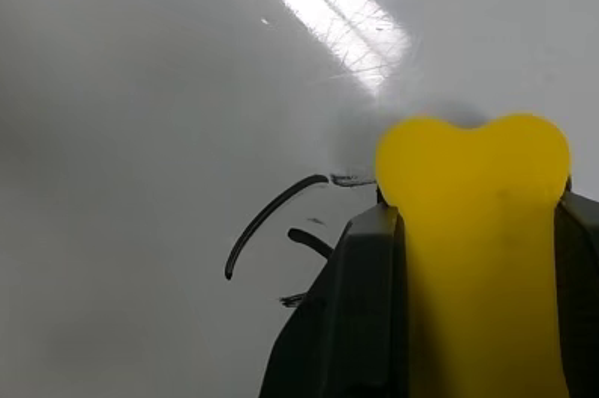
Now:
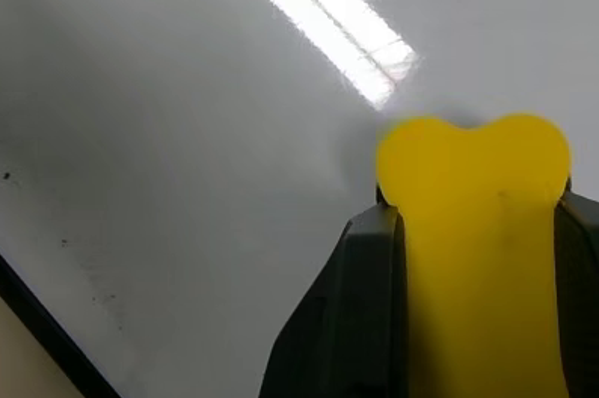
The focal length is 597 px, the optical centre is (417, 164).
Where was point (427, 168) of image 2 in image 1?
moved
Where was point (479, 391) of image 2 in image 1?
moved
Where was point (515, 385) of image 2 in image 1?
moved
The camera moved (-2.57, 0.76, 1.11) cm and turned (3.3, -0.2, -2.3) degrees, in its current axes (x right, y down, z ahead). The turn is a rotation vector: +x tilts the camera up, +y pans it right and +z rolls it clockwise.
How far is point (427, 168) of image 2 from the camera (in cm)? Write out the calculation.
Match in image 1: it moved, so can't triangulate
Estimated depth: about 9.3 cm
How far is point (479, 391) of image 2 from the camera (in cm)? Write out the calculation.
Match in image 1: it moved, so can't triangulate
Estimated depth: about 8.6 cm
